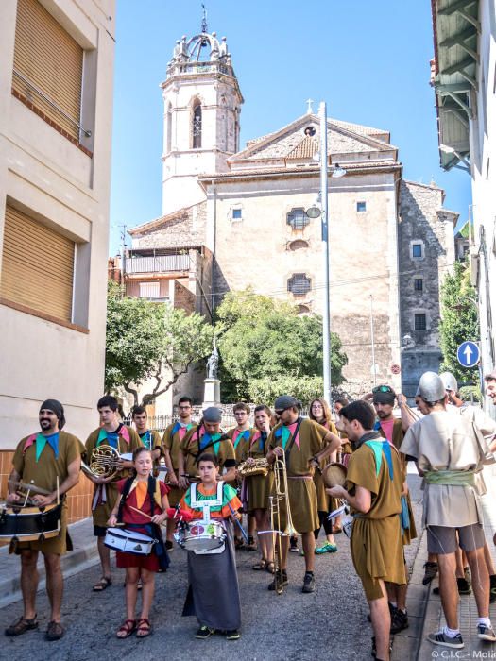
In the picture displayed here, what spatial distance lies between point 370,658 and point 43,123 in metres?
9.06

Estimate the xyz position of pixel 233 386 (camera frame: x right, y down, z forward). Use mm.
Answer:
(-875, 3471, 39094)

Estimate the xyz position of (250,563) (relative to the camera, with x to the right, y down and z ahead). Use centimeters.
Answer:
(3, 287, 781)

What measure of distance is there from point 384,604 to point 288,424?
2.69 metres

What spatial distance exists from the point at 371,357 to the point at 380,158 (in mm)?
16049

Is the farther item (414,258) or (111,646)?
(414,258)

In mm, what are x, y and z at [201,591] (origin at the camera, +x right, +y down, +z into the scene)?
(-384, 2166, 5250)

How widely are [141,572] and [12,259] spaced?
5800mm

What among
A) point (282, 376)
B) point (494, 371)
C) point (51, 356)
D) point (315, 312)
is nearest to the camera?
point (494, 371)

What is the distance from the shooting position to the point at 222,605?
520 centimetres

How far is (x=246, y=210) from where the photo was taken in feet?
161

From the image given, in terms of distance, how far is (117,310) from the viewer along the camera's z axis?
31.2 meters

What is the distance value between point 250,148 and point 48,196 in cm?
4390

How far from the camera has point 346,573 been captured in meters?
7.17

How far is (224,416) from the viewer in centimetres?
3238

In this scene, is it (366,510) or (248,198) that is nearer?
(366,510)

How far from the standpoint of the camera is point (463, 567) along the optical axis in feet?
20.5

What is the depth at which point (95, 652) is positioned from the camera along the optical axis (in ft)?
16.0

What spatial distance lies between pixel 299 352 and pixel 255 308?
23.5 ft

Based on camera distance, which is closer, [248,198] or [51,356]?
[51,356]

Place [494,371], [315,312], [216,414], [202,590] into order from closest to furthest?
[202,590]
[494,371]
[216,414]
[315,312]

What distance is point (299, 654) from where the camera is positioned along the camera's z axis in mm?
4777

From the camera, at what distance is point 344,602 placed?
605cm
